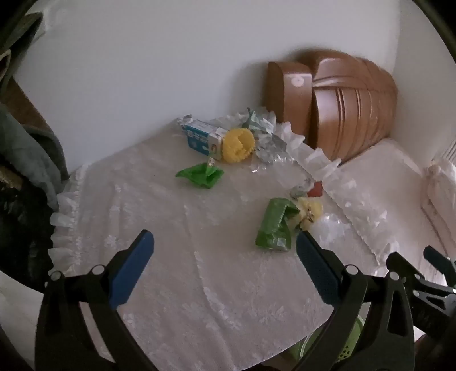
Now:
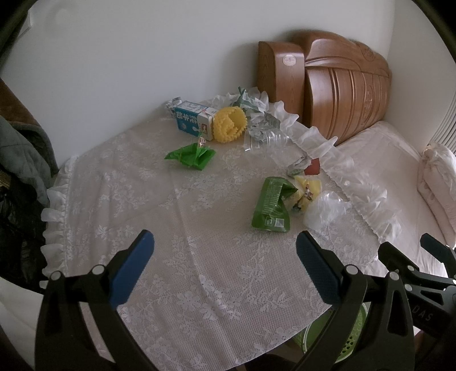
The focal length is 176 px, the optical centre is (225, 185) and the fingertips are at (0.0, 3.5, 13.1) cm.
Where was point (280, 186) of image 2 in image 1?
[284, 207]
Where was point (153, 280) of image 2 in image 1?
[160, 290]
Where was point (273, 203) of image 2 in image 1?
[276, 223]
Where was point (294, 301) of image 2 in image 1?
[292, 315]
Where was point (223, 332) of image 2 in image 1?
[224, 341]
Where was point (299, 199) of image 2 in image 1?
[301, 220]
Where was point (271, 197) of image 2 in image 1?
[274, 217]
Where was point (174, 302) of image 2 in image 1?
[179, 312]
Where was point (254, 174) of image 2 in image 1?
[259, 195]
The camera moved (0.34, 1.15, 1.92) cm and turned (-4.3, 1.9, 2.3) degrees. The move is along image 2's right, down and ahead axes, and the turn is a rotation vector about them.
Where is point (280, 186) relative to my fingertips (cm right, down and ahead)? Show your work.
Match in image 1: (284, 207)
Lens distortion: small
Without the rotation = (284, 207) rotated by (4.3, -1.9, -2.3) degrees = (278, 191)
Shift in y = 191 - 186 = 5 px, too small to triangulate
Depth by eye ≈ 27.0 cm
Right of the camera ≈ 8.8 cm
Down from the camera ≈ 0.2 cm
From the fingertips = (right, down, depth) - fingertips = (8.8, 0.2, 27.0) - (0.0, 3.5, 13.1) = (8.8, -3.3, 13.9) cm
Between the fingers? no
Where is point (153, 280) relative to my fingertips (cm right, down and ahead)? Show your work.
Match in image 1: (160, 290)
Lens distortion: too large to triangulate
Depth by eye ≈ 22.2 cm
Right of the camera ≈ -10.9 cm
Down from the camera ≈ 14.4 cm
From the fingertips = (right, down, depth) - fingertips = (-10.9, 14.4, 22.2) - (0.0, 3.5, 13.1) = (-10.9, 10.9, 9.1) cm
Between the fingers? no
